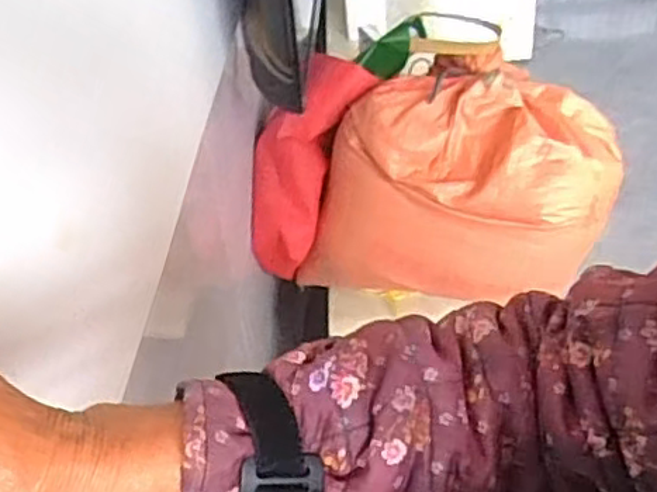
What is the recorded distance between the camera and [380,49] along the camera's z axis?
124.8cm

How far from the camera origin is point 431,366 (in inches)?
13.16

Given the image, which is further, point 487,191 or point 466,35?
point 466,35

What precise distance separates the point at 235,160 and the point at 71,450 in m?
0.959

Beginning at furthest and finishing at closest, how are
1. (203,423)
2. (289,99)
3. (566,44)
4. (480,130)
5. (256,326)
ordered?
(566,44), (256,326), (480,130), (289,99), (203,423)

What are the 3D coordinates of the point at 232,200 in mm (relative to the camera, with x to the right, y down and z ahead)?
(-150, -72, 1227)

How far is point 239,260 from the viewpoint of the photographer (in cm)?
126.3

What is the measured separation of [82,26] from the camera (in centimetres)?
99.7

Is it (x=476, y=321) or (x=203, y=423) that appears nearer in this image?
(x=203, y=423)

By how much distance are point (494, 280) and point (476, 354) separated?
0.902 m

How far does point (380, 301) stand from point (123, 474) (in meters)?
1.003

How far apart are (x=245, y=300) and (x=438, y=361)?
972mm

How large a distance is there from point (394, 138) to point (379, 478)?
34.78 inches

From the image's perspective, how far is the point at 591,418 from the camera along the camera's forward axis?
32.1cm

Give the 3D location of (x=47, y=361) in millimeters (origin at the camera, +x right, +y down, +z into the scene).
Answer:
(-184, 76, 506)

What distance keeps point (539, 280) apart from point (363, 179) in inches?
11.87

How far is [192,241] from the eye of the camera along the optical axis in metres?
1.217

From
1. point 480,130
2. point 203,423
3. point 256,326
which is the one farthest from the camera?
point 256,326

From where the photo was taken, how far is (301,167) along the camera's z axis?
124.9 centimetres

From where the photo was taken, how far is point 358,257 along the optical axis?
125.6 centimetres

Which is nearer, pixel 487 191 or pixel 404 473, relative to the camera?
pixel 404 473

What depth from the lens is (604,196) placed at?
111.7cm

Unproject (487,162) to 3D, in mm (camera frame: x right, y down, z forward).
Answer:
(226, -120, 1152)
